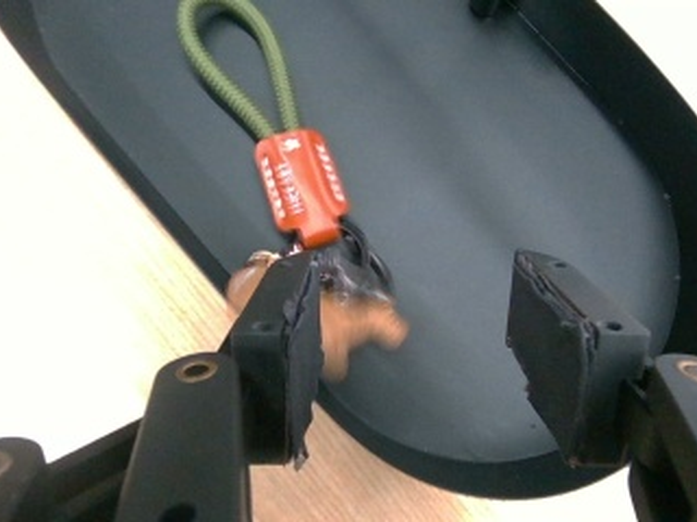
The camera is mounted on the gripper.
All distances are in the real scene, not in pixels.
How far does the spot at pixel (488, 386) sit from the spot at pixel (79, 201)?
0.162 meters
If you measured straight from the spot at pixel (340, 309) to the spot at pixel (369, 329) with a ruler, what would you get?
0.013 meters
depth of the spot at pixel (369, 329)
0.168 meters
